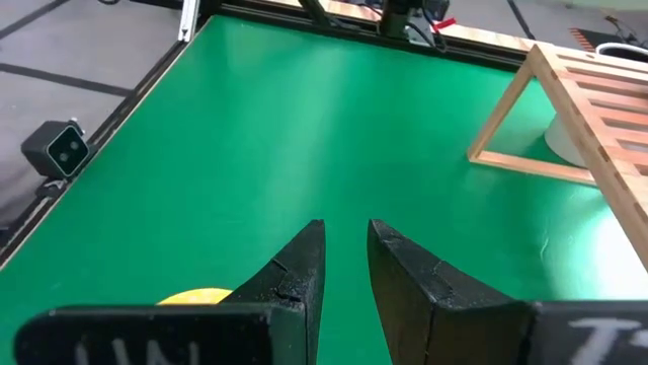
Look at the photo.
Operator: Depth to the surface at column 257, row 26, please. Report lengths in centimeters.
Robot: about 63.9 cm
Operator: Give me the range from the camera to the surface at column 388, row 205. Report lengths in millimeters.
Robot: about 392 mm
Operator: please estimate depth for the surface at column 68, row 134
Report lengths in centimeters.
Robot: about 34.4 cm
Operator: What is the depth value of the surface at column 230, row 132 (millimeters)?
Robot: about 437 mm
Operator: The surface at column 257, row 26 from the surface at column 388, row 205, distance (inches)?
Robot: about 18.1 in
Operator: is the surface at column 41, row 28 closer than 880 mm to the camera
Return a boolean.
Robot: false
